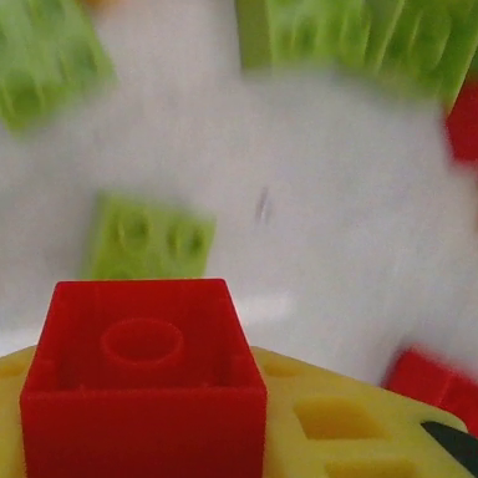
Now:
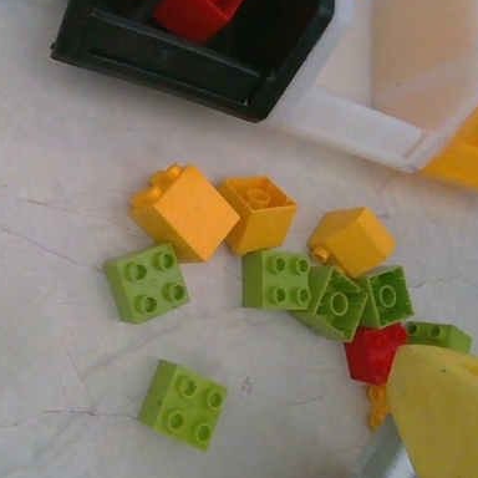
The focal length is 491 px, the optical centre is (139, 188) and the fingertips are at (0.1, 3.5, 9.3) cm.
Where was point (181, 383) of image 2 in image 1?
[121, 226]
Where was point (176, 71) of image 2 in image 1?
out of view
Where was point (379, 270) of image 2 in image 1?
out of view
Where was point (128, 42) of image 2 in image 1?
out of view
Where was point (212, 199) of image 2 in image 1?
out of view
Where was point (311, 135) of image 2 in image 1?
out of view
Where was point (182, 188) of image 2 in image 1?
out of view
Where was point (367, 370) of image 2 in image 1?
out of view
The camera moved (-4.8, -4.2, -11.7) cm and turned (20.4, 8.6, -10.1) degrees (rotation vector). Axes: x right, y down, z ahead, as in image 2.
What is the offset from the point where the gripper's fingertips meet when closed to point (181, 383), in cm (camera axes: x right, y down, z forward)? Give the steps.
Match in image 1: (121, 226)
Lens distortion: small
With the camera's turn undone = (121, 226) rotated by (-20.4, -8.6, 10.1) degrees = (16, 406)
Parallax in x = 16 - 181 = -165 px
Pixels from centre = 16 - 139 = -123 px
Depth = (focal length · move right - pixels from centre · move ahead) / parallax = (491 · (-4.8) - (-123) · (-11.7)) / (-165) = (-2356.8 - 1439.1) / (-165) = -3795.9 / (-165) = 23.0 cm
Right of the camera = (x - centre x) · depth / focal length = (181 - 139) · 23.0 / 491 = 2.0 cm
Down from the camera = (y - centre y) · depth / focal length = (383 - 188) · 23.0 / 491 = 9.1 cm
Offset = (right, down, depth) - fingertips = (2.0, 9.1, 23.0) - (0.1, 3.5, 9.3) = (1.9, 5.6, 13.7) cm
Would closing now pinch that exact spot? no
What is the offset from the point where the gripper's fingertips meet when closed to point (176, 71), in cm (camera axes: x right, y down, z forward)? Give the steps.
Match in image 1: out of view, so can't triangulate
Estimated depth ≈ 24.3 cm
Right of the camera = (x - centre x) · depth / focal length = (176 - 139) · 24.3 / 491 = 1.8 cm
Down from the camera = (y - centre y) · depth / focal length = (71 - 188) · 24.3 / 491 = -5.8 cm
Offset = (right, down, depth) - fingertips = (1.8, -5.8, 24.3) - (0.1, 3.5, 9.3) = (1.7, -9.3, 15.0) cm
Would closing now pinch that exact spot? no
